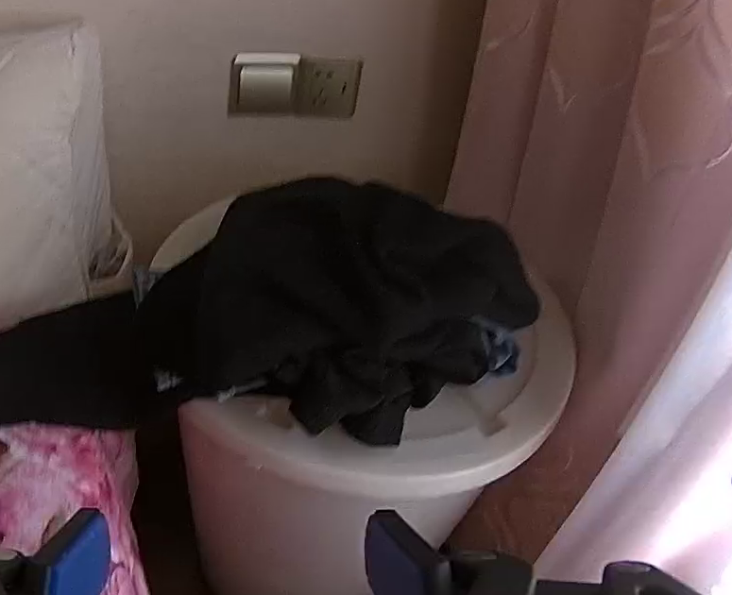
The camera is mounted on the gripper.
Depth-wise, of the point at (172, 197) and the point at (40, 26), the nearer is the point at (40, 26).
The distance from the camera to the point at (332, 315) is 59 centimeters.
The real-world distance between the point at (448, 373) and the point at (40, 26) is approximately 62 centimeters.
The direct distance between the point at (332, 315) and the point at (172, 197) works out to 48 centimeters.
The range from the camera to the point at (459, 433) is 71 centimeters.
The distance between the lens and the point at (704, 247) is 64 centimeters.
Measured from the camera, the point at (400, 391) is 65 centimeters away.
